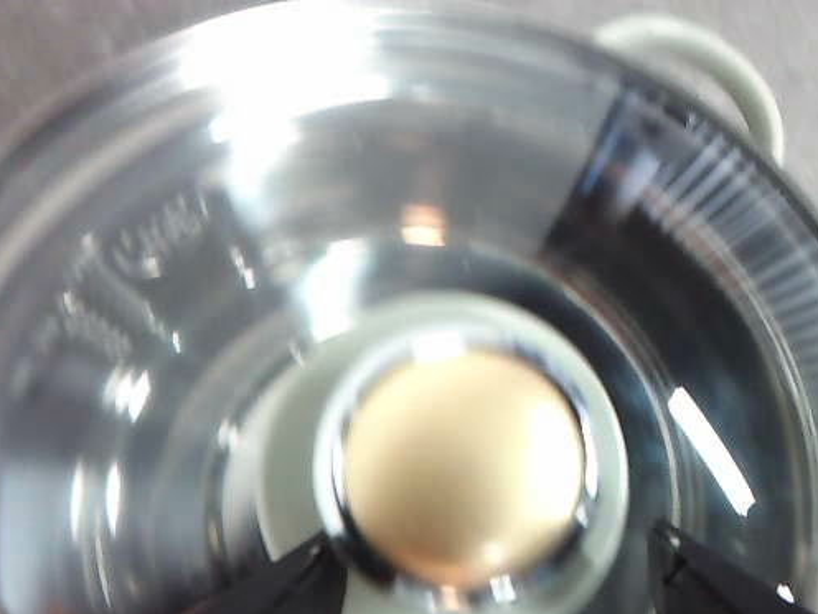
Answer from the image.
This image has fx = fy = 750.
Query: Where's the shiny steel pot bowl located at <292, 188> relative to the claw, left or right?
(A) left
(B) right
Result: A
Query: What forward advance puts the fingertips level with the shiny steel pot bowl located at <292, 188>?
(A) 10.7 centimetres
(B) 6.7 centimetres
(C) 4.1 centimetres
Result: A
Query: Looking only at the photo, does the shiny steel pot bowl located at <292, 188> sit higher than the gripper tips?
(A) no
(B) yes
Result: B
